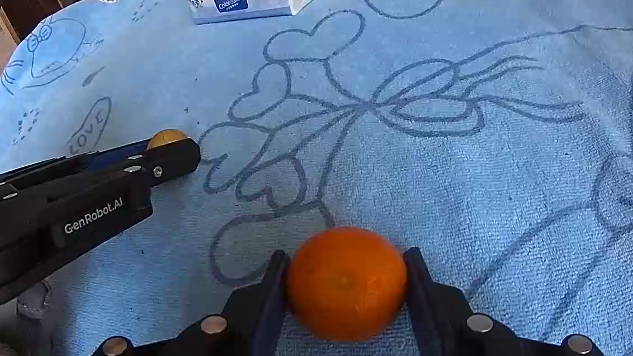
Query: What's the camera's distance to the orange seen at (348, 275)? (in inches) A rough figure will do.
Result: 4 inches
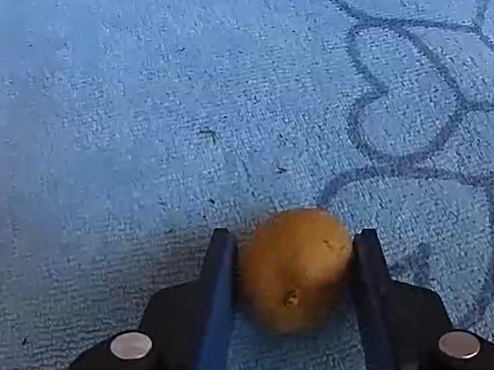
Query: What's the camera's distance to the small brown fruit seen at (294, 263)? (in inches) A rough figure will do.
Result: 4 inches
